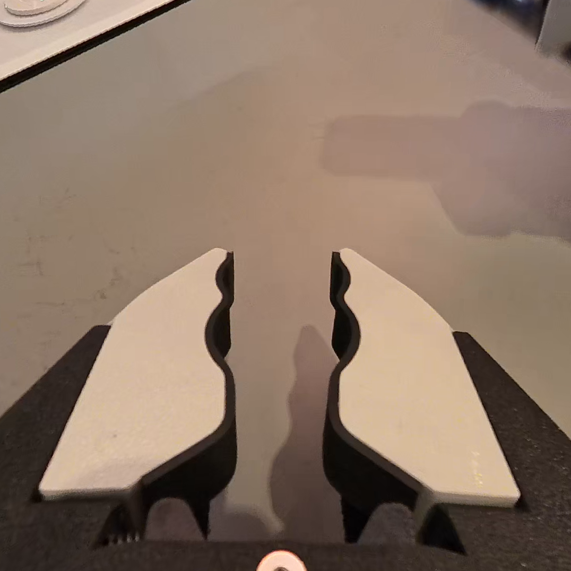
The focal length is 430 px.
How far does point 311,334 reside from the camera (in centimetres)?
19.4

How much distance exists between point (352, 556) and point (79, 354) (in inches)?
2.47

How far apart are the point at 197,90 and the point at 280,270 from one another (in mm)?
158

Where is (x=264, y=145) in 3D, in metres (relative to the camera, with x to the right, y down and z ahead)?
(-0.013, -0.085, 0.256)

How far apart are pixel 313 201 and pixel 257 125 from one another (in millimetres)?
73

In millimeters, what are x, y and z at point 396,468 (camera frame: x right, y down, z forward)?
(17, 28, 66)

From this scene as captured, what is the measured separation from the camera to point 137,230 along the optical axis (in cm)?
23.6

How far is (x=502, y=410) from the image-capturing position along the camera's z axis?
0.076 meters

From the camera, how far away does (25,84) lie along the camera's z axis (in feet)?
1.037

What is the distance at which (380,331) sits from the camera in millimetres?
94

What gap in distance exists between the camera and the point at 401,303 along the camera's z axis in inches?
4.07

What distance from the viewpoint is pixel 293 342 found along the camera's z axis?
0.193 meters

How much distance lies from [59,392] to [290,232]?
0.159m

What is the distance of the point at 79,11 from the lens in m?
0.352

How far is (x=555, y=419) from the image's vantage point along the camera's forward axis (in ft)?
0.543

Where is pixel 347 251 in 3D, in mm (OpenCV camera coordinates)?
(18, -10, 124)

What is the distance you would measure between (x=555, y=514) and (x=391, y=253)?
0.157 m
